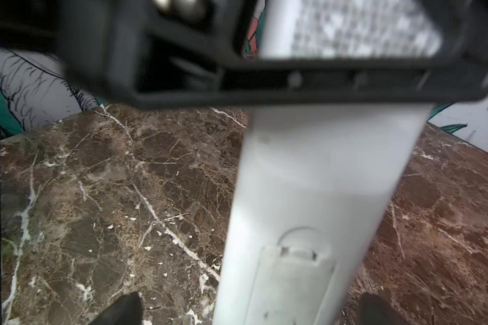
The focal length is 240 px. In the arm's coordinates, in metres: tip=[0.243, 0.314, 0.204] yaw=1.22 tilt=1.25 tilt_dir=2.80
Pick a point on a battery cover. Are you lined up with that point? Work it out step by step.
Battery cover: pixel (281, 302)
Spot straight below the gripper: (244, 308)
Offset right in the image ~ 0.014 m
Offset up in the image ~ -0.001 m
Image right, in the arm's axes = (cos(yaw), sin(yaw)) = (cos(1.22), sin(1.22)) = (0.344, 0.939)
Image up, in the arm's axes = (-sin(yaw), cos(yaw)) = (-0.939, 0.344)
Move = offset right * image right + offset up * image up = 0.014 * (0.344, 0.939) + (-0.001) * (-0.939, 0.344) = (0.006, 0.013) m
Goal = tip + move = (0.243, 0.314) + (0.006, 0.013) = (0.249, 0.327) m
Length of the move = sqrt(0.006**2 + 0.013**2) = 0.014 m
Lined up (within 0.02 m)? 0.014 < 0.02, so yes
